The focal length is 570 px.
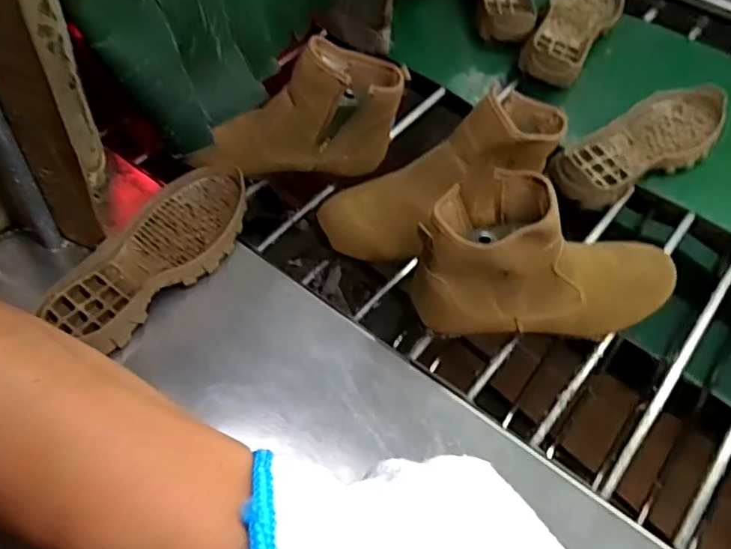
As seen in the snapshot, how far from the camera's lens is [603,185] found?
733 mm

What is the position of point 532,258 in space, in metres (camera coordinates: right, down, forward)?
(0.142, -0.012, 0.534)

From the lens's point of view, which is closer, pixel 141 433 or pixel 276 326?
pixel 141 433

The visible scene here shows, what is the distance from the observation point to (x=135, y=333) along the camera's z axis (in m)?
0.52

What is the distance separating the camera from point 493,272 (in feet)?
1.77

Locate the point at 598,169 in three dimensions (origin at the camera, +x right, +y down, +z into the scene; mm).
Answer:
(272, -124, 753)

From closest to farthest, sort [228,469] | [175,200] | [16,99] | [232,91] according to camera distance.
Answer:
[228,469]
[16,99]
[175,200]
[232,91]

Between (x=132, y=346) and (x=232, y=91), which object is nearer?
(x=132, y=346)

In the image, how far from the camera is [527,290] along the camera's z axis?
0.56 meters

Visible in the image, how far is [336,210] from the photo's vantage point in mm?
598

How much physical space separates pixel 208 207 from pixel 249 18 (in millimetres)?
243

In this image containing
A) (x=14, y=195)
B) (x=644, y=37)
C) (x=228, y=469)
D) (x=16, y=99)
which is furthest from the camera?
(x=644, y=37)

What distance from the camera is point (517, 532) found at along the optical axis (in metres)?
0.19

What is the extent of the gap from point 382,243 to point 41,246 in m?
0.36

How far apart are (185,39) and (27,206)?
0.26 m

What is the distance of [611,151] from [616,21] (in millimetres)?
299

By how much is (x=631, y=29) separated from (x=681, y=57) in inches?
3.15

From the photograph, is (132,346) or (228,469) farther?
(132,346)

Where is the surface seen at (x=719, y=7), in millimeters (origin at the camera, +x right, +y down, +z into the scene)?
(518, -398, 983)

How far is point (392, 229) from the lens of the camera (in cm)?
61.6

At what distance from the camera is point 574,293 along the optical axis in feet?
1.92

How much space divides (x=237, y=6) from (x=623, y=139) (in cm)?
50.4

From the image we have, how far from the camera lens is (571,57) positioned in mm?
868
